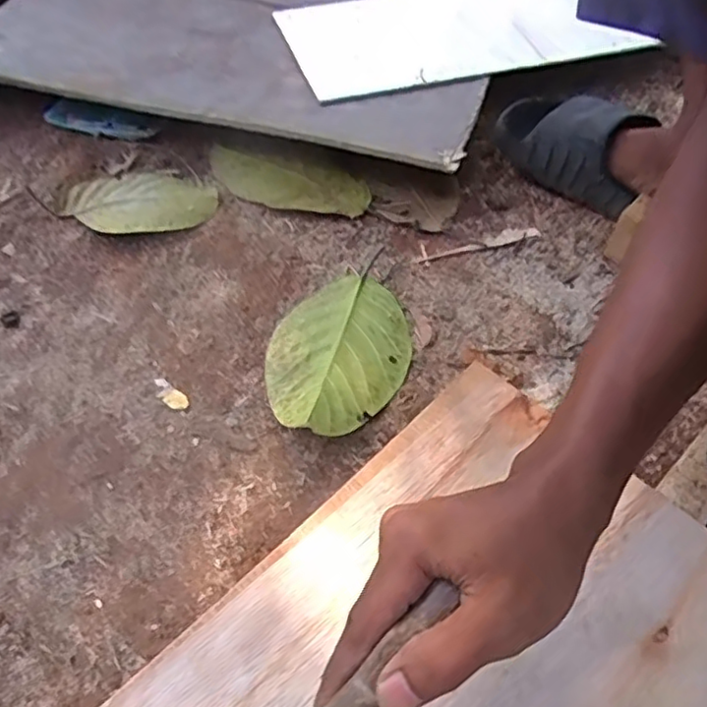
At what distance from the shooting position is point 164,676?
35.7 centimetres

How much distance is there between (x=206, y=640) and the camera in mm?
370

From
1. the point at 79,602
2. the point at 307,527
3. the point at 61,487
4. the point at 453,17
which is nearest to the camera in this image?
the point at 307,527

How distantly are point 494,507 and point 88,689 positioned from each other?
0.315 meters

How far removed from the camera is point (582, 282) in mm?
624

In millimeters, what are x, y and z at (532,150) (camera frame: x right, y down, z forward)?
(186, -209, 683)

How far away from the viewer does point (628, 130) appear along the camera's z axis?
625 mm

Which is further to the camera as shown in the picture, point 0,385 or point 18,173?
point 18,173

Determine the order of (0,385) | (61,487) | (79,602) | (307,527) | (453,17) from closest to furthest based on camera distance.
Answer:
(307,527) < (79,602) < (61,487) < (0,385) < (453,17)

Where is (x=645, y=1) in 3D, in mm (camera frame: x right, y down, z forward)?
(251, -301, 569)

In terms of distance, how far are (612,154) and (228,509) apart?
48.5 cm

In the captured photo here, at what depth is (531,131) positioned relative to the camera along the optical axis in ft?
2.233

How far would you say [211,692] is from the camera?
0.353 m

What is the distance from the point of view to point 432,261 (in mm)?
652

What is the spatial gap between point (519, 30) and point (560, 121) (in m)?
0.260

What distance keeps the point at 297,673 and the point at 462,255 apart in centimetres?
42.9

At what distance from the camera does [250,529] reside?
0.485 meters

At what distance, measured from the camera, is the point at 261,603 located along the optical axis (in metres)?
0.386

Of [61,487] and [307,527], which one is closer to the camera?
[307,527]

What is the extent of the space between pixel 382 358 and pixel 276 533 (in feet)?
0.587

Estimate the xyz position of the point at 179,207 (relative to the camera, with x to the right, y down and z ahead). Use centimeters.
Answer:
(-18.0, -14.9, 68.6)

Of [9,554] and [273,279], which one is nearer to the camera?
[9,554]

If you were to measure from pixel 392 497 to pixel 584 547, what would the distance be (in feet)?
0.557
